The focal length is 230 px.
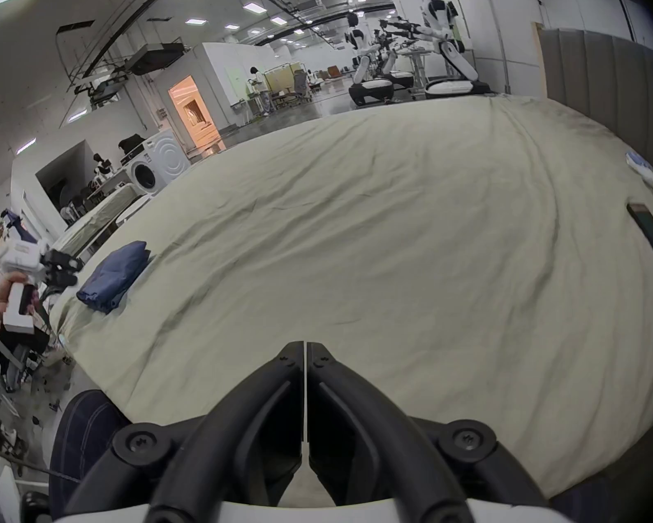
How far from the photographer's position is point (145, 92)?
450.3cm

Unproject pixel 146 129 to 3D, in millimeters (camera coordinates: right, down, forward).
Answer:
(-5768, -4268, 5227)

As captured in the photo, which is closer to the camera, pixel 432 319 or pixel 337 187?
pixel 432 319

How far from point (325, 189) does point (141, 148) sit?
9.181ft

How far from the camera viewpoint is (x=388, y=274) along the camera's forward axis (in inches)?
9.01

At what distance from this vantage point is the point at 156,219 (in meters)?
0.606

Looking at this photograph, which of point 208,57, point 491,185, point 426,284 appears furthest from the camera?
point 208,57

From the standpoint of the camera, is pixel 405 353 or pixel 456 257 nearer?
pixel 405 353

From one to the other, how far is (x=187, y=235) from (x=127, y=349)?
0.260m

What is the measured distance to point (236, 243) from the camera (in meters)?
0.344

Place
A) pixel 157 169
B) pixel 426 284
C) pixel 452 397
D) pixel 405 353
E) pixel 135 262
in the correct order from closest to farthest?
1. pixel 452 397
2. pixel 405 353
3. pixel 426 284
4. pixel 135 262
5. pixel 157 169

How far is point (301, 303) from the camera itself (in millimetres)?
232

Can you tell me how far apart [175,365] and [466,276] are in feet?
1.027

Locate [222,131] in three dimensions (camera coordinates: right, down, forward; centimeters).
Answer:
(-329.1, -417.2, 624.7)

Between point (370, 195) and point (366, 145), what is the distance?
23.6 cm

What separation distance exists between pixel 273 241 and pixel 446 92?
2524 millimetres

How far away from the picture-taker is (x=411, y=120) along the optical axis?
585 mm

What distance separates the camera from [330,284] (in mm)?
239

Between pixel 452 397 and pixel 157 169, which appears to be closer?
pixel 452 397

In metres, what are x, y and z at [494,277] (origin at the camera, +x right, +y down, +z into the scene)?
(0.161, 0.018, 0.188)

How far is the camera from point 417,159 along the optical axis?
15.16 inches

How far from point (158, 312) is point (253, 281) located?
0.160 meters

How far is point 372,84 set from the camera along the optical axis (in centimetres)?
293.8
